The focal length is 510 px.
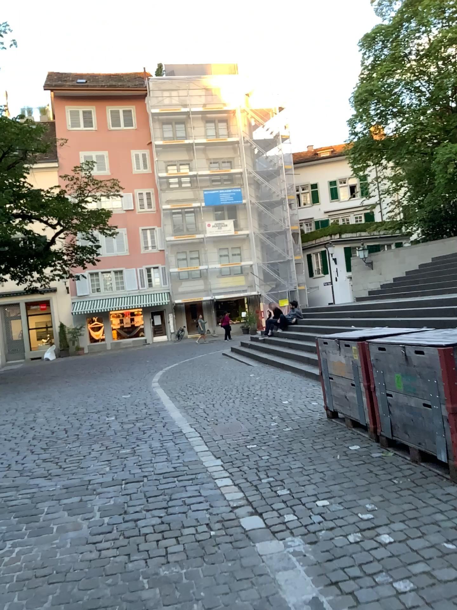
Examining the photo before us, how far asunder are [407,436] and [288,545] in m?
1.65

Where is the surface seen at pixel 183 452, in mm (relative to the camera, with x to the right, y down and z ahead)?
(-419, 1464, 4828)

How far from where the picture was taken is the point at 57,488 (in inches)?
164

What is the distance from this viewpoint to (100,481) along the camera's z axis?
13.9 feet

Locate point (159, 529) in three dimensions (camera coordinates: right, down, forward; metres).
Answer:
(-0.43, 1.47, 3.25)

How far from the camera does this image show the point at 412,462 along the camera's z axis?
154 inches

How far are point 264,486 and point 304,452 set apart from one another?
2.59 feet

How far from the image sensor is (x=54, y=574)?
2.79m

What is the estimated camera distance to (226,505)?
3.54 metres

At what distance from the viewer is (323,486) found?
12.1 feet

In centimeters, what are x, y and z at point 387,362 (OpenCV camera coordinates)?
(135, 54, 427)

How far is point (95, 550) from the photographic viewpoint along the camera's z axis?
9.96ft

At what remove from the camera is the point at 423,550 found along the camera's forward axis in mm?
2658

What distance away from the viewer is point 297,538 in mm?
2955
